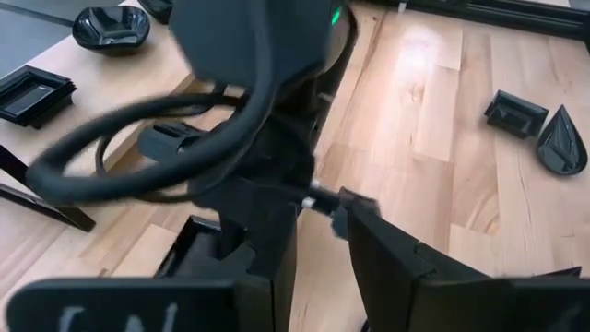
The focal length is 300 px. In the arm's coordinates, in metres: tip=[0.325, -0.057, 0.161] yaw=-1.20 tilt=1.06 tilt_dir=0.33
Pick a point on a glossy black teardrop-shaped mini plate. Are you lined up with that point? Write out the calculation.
Glossy black teardrop-shaped mini plate: at (562, 155)
Where the gripper would land if lowered vertically: (297, 330)
Offset right in the picture ≈ 0.303 m
Offset up in the picture ≈ 0.176 m
Picture right, in the arm's axes = (cos(yaw), sin(yaw)) = (cos(-1.20), sin(-1.20)) = (0.362, -0.932)
Picture up, in the arm's axes = (-sin(yaw), cos(yaw)) = (0.932, 0.362)
Move = offset right × picture right + offset up × picture up = 0.303 × (0.362, -0.932) + 0.176 × (0.932, 0.362) = (0.274, -0.219) m
Target = tip + move = (0.325, -0.057) + (0.274, -0.219) = (0.599, -0.276) m
Length of the move = √(0.274² + (-0.219)²) = 0.351 m
Lined up (within 0.02 m)? 0.351 ≥ 0.02, so no
